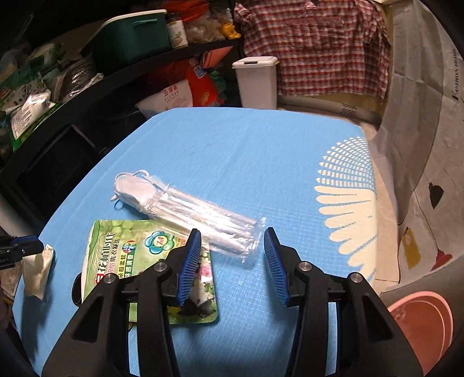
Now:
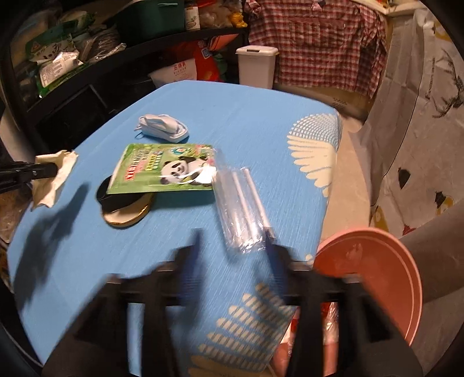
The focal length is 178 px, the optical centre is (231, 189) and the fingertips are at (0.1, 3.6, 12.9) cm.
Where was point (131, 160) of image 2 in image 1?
[98, 258]
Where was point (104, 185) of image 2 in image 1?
[77, 286]
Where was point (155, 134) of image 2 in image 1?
[133, 206]
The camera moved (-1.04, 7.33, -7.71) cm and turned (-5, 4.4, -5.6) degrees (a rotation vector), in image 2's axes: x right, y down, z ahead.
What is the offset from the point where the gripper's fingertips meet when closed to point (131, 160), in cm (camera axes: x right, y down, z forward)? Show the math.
Same point in image 1: (98, 258)
Lens distortion: too large to triangulate
Depth by eye ≈ 18.8 cm
Right of the camera ≈ -12.0 cm
Down from the camera ≈ -3.5 cm
From the fingertips = (right, down, depth) − fingertips = (-12.0, -3.5, 18.8) − (0.1, 3.6, 12.9) = (-12.1, -7.1, 5.9) cm
Is that point where the fingertips would close? no
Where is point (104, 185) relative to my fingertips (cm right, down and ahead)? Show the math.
Same point in image 1: (77, 286)
Lens distortion: too large to triangulate
Depth by eye ≈ 17.5 cm
Right of the camera ≈ -15.3 cm
Down from the camera ≈ -0.6 cm
From the fingertips = (right, down, depth) − fingertips = (-15.3, -0.6, 17.5) − (0.1, 3.6, 12.9) = (-15.4, -4.2, 4.6) cm
Is that point where the fingertips would close? no
